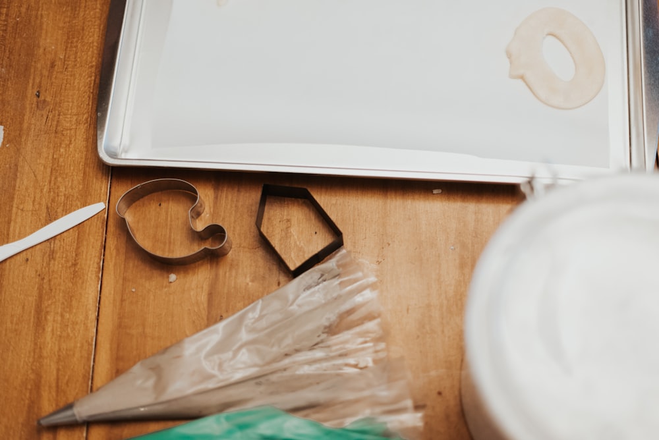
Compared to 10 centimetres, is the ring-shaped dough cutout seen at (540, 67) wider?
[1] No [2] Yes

[1]

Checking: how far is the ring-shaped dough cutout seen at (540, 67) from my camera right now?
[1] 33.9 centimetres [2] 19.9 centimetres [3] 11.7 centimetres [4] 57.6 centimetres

[4]

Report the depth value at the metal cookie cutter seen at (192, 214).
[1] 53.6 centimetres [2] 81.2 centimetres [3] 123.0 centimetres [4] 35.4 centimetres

[1]

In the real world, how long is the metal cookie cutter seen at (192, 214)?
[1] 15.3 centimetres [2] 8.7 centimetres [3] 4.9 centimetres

[2]

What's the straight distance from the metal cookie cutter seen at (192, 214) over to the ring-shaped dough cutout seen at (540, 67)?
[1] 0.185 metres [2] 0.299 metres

[2]

